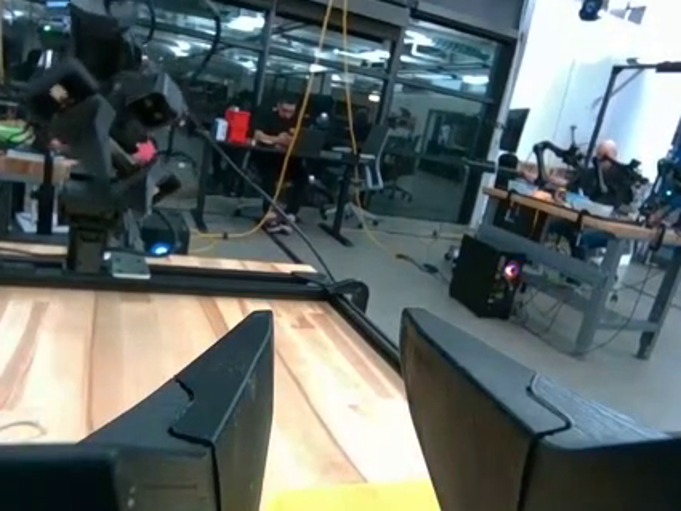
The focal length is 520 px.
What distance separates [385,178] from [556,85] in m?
1.812

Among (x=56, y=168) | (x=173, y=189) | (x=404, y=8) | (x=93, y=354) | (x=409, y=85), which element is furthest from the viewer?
(x=409, y=85)

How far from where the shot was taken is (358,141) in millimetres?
4939

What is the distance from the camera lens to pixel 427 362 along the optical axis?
0.099m

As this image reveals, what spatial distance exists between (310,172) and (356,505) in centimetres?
458.6

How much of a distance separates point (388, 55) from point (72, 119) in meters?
4.813

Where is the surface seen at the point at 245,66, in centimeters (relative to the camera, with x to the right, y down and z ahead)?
(-84.9, -168.7, 458.5)

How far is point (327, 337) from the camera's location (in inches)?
27.76

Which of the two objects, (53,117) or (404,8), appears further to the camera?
(404,8)

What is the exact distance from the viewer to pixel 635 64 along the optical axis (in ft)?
13.227

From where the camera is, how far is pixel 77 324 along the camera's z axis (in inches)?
22.99

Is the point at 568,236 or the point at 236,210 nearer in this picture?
the point at 568,236

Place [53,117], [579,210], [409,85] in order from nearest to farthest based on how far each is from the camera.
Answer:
[53,117] → [579,210] → [409,85]

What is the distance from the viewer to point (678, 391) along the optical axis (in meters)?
3.137

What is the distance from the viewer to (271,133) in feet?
15.184

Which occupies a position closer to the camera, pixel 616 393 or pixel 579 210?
pixel 616 393

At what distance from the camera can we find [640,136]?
4.324 m

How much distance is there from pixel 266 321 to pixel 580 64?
562.8cm

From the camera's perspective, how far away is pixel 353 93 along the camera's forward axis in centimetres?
486.9

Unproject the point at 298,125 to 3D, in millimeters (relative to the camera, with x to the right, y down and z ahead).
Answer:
(-372, -1135, 4544)

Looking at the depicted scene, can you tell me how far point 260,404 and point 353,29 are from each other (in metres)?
5.105

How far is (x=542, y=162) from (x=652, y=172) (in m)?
0.942

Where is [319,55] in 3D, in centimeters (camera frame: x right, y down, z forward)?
(-19.6, -181.2, 470.3)
